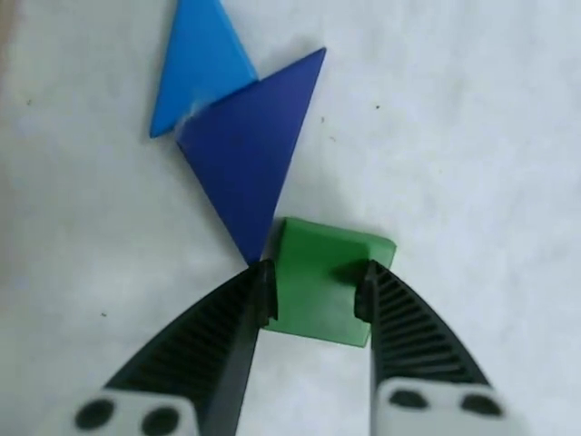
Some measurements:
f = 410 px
The dark blue triangle at (246, 146) is at a depth of eleven centimetres.
The camera is separated from the point at (175, 192) by twelve centimetres.
The 3D distance between the dark blue triangle at (246, 146) and the green square at (318, 304) comes to five centimetres.
The point at (98, 218) is at a depth of thirteen centimetres.
Going straight from the point at (418, 400) to the point at (98, 218) covers ten centimetres.
Looking through the camera, the green square at (318, 304) is about thirteen centimetres away.
By my estimate, the point at (239, 163) is twelve centimetres from the camera.
From the viewpoint of this photo, the point at (491, 155) is twelve centimetres away.
